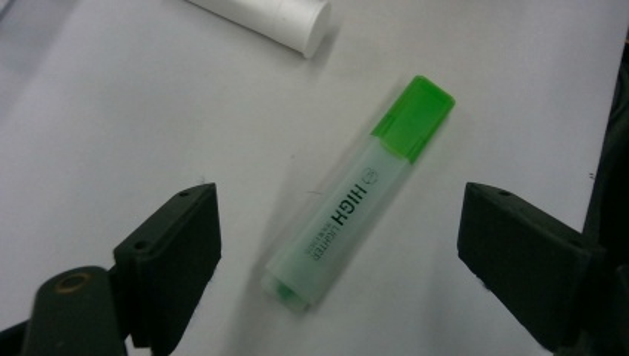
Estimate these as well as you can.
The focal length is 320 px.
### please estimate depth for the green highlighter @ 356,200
Roughly 13.8 centimetres from the viewpoint.

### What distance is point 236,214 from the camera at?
14.8 centimetres.

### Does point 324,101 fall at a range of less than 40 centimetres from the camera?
yes

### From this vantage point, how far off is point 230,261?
I'd say 14.4 centimetres.

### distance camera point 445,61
17.0 centimetres or so.

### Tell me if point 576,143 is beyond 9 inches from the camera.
no

